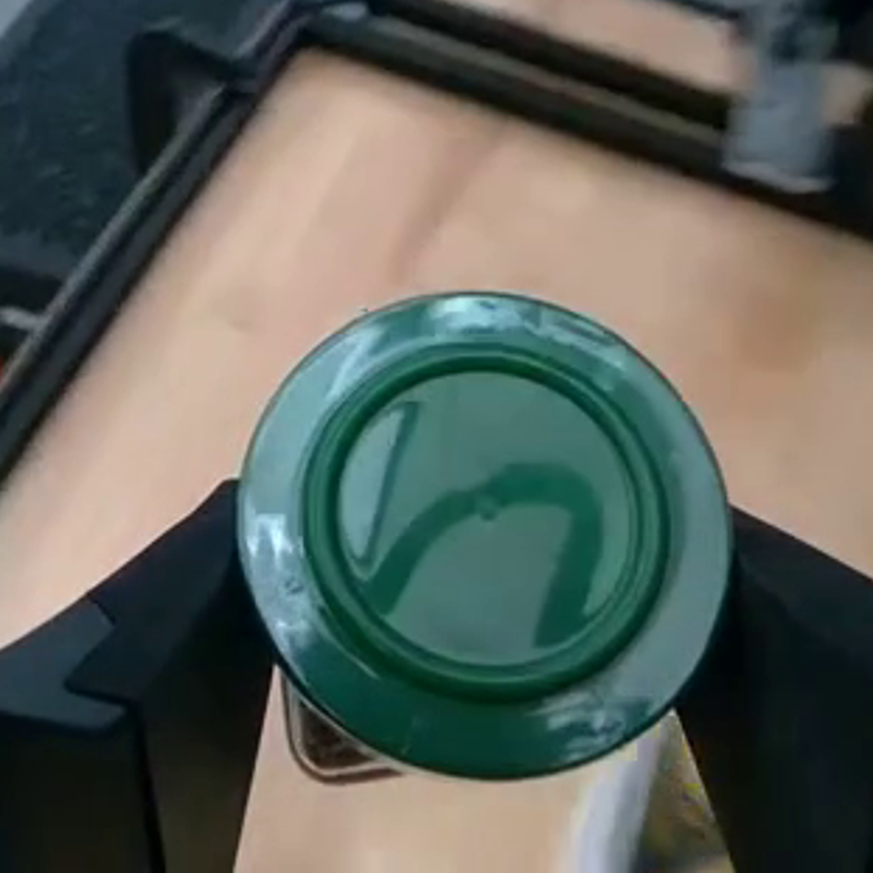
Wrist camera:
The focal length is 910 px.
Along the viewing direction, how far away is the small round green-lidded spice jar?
About 80 millimetres.
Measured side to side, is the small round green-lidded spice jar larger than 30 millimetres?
Yes.
